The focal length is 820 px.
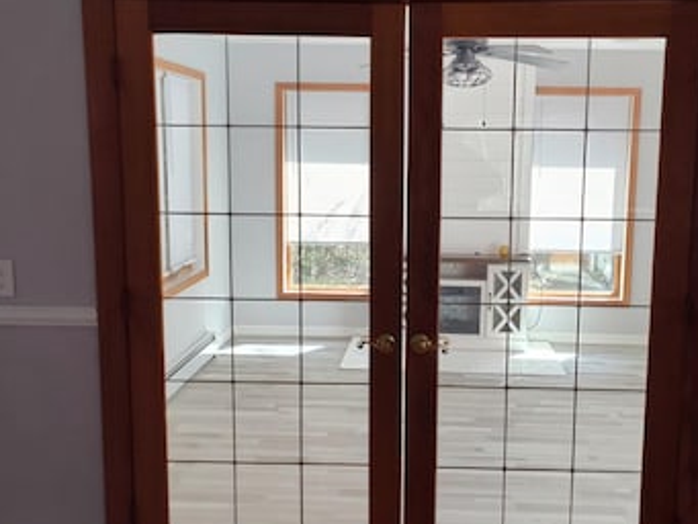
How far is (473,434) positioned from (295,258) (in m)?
0.85

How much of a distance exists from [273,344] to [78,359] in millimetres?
642

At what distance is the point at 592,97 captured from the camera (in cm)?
252

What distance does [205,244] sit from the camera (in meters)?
2.73

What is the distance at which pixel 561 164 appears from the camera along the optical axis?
256cm

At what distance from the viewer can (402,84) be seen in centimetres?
256

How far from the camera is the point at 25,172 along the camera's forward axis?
2712 millimetres

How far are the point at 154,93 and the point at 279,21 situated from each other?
0.46m

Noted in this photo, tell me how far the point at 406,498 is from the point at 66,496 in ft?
3.82

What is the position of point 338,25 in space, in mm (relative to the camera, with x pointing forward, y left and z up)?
(2570, 28, 731)

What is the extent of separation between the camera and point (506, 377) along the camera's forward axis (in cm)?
271

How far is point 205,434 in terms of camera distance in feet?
9.37

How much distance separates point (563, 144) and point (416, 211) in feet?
1.68

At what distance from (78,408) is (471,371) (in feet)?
4.35

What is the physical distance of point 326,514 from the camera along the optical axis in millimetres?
2828

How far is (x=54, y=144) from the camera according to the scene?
2.69m

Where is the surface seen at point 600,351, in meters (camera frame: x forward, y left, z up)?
(2.65, -0.84, -0.30)

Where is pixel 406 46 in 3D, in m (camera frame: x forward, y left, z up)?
(2.55, -0.18, 0.67)
